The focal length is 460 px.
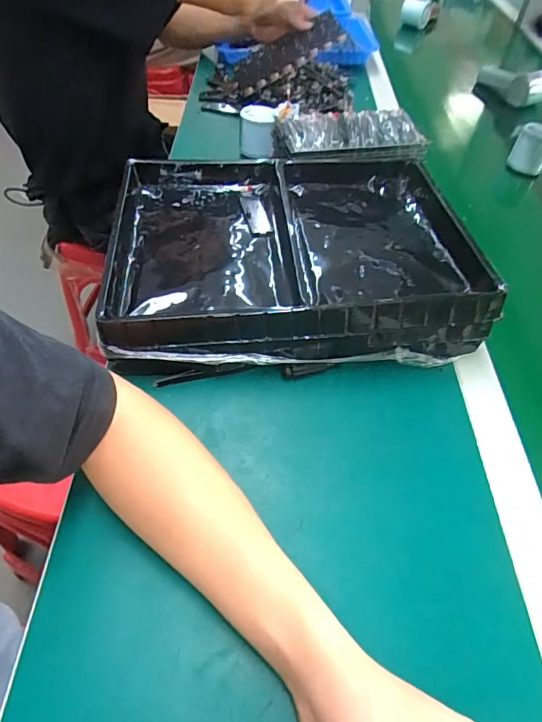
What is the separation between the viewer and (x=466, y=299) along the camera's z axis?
419mm

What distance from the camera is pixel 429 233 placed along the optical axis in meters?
0.535

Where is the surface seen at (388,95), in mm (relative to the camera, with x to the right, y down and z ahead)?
(266, -600, 1039)

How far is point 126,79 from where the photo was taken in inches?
33.47

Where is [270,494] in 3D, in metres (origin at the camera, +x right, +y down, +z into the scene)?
(0.000, 0.110, 0.378)

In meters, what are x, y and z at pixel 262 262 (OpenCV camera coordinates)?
(-0.009, -0.105, 0.490)

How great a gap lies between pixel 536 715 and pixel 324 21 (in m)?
0.977

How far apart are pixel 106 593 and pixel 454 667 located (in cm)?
23.9

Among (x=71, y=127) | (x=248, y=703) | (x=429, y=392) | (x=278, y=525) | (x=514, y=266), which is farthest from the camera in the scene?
(x=514, y=266)

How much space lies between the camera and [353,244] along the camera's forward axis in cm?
51.2

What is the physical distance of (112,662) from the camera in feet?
0.974

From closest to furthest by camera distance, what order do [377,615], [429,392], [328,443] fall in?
[377,615] → [328,443] → [429,392]

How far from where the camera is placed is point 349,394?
43.3cm

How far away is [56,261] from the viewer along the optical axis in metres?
1.034

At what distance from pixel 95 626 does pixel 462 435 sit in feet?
1.113

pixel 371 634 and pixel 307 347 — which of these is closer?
pixel 371 634

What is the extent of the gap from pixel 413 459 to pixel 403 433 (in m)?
0.025

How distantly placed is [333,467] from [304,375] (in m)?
0.096

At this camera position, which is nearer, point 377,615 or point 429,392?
point 377,615

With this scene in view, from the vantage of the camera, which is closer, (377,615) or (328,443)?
(377,615)

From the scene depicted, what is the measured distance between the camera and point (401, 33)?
3.729ft

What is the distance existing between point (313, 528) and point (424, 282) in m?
0.273

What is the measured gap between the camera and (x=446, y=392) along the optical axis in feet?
1.491
